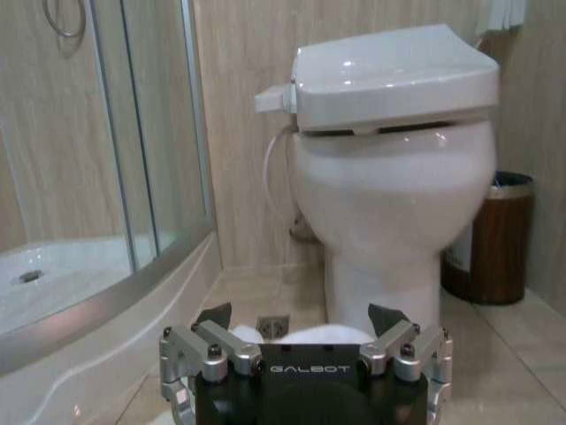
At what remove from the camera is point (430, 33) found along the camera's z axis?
70.6 cm

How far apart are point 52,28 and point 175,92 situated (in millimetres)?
564

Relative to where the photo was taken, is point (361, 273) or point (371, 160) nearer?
point (371, 160)

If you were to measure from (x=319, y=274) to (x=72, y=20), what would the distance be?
1224 millimetres

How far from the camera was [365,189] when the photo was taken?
46.9 cm

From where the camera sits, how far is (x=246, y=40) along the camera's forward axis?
1.090 meters

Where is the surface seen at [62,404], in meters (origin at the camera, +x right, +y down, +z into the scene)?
(-0.472, 0.295, 0.599)

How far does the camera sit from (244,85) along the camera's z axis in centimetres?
111.7

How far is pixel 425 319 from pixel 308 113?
0.411m

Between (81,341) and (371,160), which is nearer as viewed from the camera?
(371,160)

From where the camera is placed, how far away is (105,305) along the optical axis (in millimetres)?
672

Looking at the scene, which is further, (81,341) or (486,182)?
(81,341)

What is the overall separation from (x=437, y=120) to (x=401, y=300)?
28.8 cm

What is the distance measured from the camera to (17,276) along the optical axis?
3.612ft

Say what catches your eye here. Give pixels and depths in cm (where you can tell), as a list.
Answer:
- towel (296, 334)
- brown bin (491, 235): 84.0 cm

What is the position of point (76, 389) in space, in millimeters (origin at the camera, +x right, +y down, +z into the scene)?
(-455, 280, 616)

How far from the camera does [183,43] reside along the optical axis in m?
1.070

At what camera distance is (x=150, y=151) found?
83.1 centimetres
